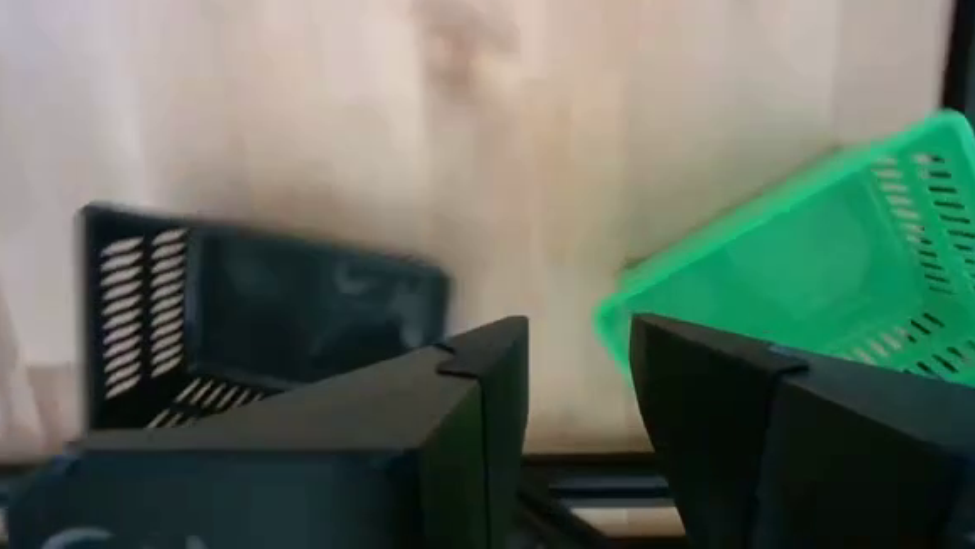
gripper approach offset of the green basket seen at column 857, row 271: 152 millimetres.
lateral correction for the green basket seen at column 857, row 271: Right.
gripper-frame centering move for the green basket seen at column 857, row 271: Right: 154 millimetres and down: 46 millimetres.
